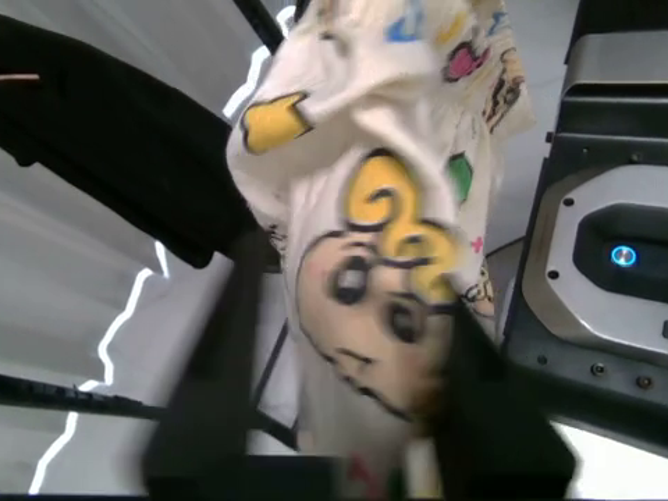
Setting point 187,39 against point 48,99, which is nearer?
point 48,99

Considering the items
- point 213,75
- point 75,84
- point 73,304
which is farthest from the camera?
point 213,75

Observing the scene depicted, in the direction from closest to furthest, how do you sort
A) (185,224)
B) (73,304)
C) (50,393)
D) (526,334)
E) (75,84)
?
(526,334) < (75,84) < (50,393) < (185,224) < (73,304)

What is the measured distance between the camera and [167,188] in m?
0.67

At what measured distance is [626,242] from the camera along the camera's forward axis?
35.8 cm

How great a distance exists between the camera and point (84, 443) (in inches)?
54.92

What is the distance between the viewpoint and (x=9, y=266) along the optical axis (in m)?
1.19

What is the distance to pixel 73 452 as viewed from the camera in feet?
4.58

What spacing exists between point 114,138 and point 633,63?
22.09 inches

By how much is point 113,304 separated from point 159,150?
109.9 centimetres

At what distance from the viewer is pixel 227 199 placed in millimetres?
721

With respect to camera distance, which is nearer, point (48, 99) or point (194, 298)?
point (48, 99)

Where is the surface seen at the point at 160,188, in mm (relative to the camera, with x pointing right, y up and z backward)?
(-263, 94, -664)

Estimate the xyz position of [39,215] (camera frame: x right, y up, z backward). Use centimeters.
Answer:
(-84.2, 10.2, -121.1)

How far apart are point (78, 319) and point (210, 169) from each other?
1.07 meters

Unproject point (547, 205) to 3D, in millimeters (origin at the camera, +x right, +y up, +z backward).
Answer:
(169, 36, -376)

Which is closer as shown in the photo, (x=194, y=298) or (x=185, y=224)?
(x=185, y=224)

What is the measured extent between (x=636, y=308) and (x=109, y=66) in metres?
0.57

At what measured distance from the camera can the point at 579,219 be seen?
0.36 m

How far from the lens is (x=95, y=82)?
51.8 cm

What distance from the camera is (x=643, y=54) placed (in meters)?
0.38

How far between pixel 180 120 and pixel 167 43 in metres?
1.05

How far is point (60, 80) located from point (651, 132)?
59.6 cm
